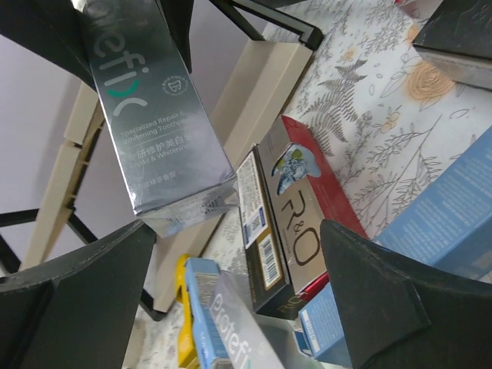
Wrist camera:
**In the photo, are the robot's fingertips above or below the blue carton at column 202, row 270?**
The robot's fingertips appear above the blue carton at column 202, row 270 in the photo.

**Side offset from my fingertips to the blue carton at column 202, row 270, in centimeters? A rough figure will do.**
It's 5 cm to the left.

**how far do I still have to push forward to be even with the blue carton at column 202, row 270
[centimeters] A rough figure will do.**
Around 8 cm to go.

